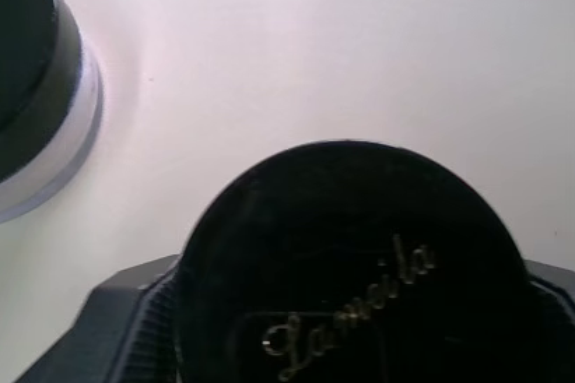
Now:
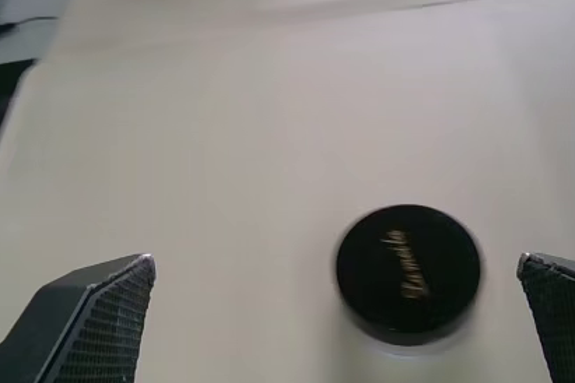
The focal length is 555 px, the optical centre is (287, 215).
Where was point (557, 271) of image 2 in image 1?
on the gripper
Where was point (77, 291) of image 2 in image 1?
on the gripper
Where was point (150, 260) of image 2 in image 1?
on the gripper
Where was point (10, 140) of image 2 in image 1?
out of view
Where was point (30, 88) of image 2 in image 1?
out of view
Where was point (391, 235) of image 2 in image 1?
out of view
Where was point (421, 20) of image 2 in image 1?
out of view
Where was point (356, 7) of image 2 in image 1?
out of view
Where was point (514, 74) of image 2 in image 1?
out of view
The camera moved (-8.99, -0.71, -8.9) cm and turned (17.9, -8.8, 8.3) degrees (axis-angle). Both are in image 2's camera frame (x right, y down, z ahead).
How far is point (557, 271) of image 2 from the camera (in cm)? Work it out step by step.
Match in image 1: it moves with the camera, so can't triangulate
Depth ≈ 8.8 cm
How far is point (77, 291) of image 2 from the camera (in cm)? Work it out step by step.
Match in image 1: it moves with the camera, so can't triangulate
Depth ≈ 7.5 cm
